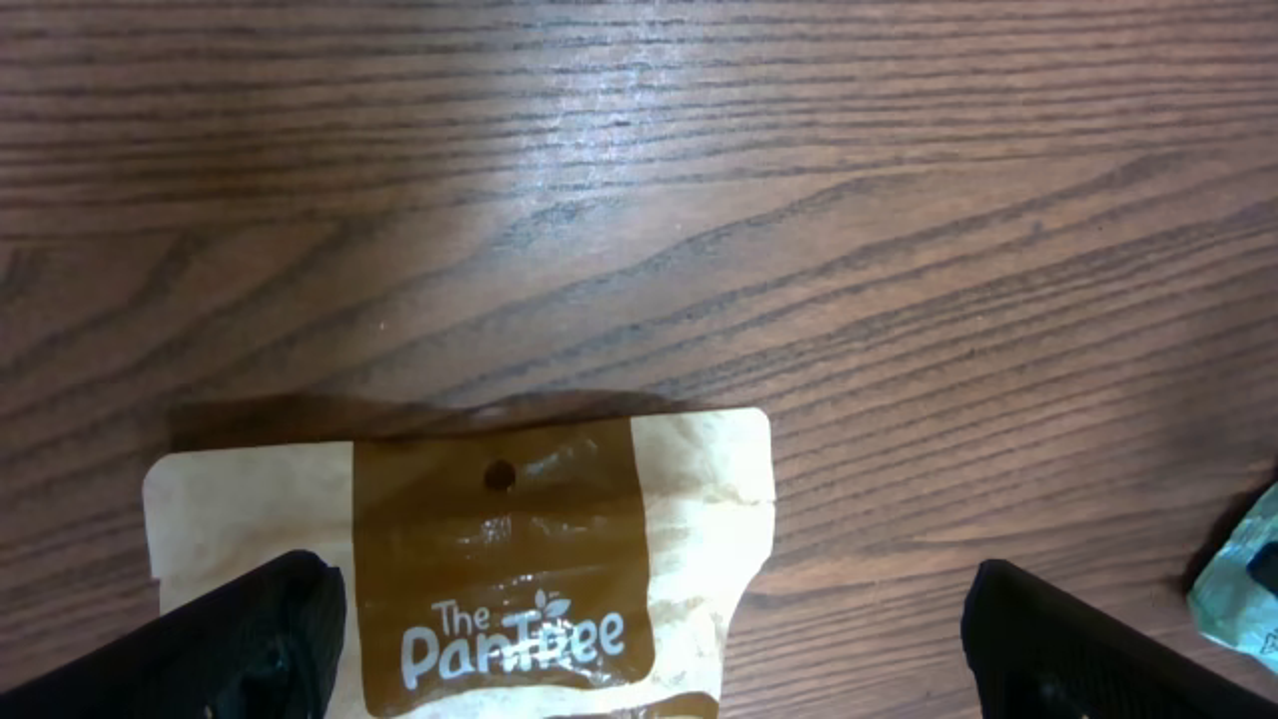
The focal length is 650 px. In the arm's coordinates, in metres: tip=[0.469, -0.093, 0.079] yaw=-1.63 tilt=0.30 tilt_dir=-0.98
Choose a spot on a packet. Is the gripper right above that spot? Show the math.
Packet: pixel (548, 550)
Spot straight below the gripper: (563, 402)
Offset right in the picture ≈ -0.007 m
Offset up in the picture ≈ -0.029 m
Picture right, in the arm's axes = (cos(yaw), sin(yaw)) = (cos(-1.63), sin(-1.63)) = (-0.059, -0.998)
Picture up, in the arm's axes = (-sin(yaw), cos(yaw)) = (0.998, -0.059)
Move = offset right × picture right + offset up × picture up = -0.007 × (-0.059, -0.998) + (-0.029) × (0.998, -0.059) = (-0.029, 0.009) m
New position = tip + move = (0.469, -0.093) + (-0.029, 0.009) = (0.440, -0.084) m
Distance to move = √((-0.029)² + 0.009²) = 0.030 m
Lined up (within 0.02 m)? 0.030 ≥ 0.02, so no
